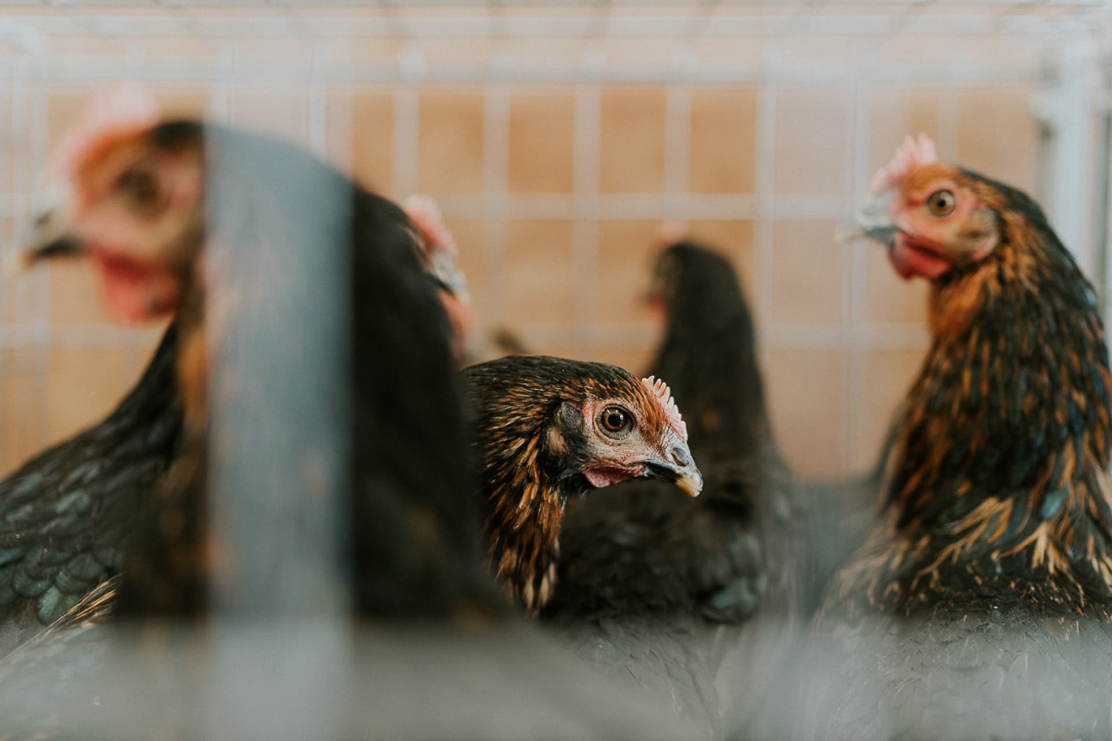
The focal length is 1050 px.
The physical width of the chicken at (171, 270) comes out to 22.0 centimetres.
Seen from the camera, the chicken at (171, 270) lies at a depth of 39.1 centimetres.
